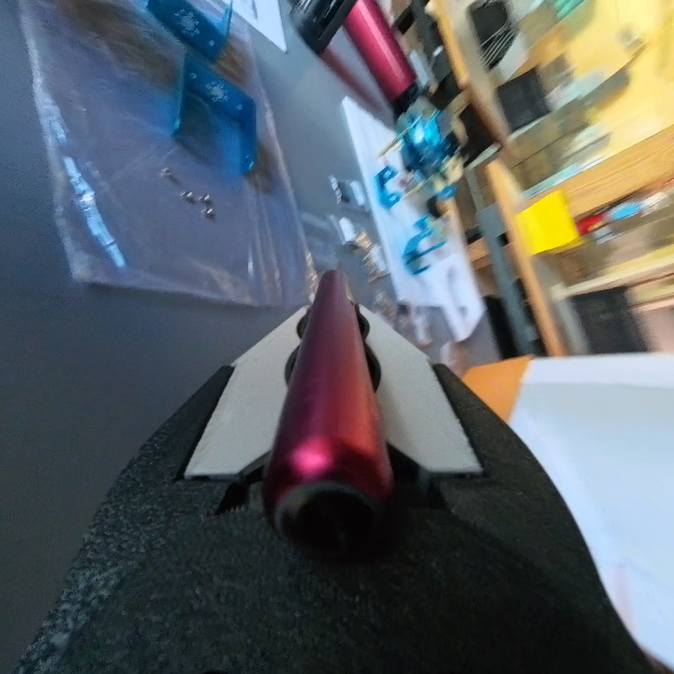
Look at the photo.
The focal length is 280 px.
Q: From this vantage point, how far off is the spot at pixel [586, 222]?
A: Approximately 202.6 cm.
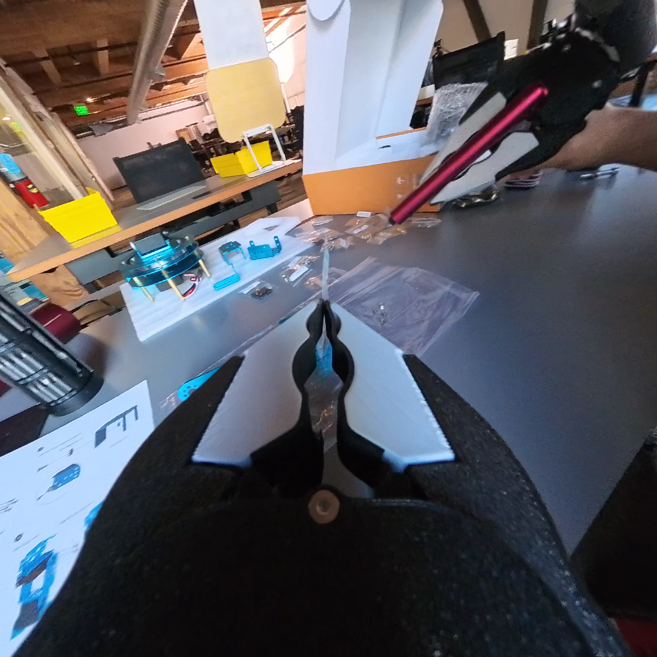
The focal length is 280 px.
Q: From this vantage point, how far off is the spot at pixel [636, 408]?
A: Approximately 17.2 cm.
